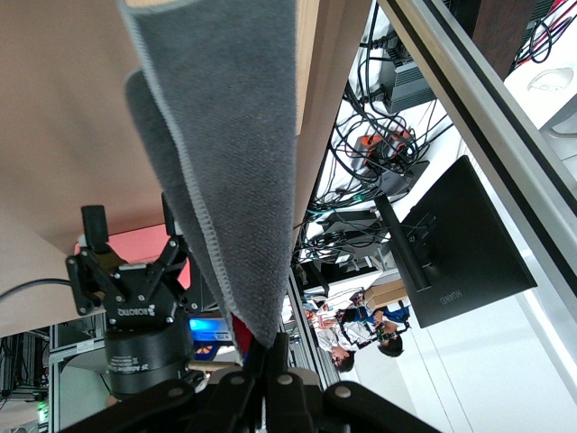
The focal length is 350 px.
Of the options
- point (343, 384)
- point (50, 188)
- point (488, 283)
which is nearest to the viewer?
point (343, 384)

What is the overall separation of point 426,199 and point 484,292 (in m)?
0.289

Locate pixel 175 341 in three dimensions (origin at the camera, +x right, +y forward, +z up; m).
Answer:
(-0.120, 0.359, -0.125)

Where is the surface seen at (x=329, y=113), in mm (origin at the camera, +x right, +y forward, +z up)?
(77, 704, 216)

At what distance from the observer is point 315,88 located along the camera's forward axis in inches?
24.91

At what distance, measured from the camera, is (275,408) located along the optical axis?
9.7cm

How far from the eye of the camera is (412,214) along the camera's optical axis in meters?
1.065

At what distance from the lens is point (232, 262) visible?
0.146m

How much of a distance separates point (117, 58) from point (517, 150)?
0.491 meters

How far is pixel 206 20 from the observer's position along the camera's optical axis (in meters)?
0.150

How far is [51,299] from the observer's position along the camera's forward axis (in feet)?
3.678

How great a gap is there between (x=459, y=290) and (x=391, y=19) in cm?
72.8

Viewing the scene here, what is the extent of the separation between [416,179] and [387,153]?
0.959 ft

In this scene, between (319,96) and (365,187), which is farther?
(365,187)

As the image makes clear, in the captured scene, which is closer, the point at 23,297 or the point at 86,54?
the point at 86,54

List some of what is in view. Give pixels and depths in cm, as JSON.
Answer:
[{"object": "cloth", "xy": [225, 153], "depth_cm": 14.7}]

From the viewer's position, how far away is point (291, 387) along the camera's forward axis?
113mm

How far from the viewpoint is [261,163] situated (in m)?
0.150
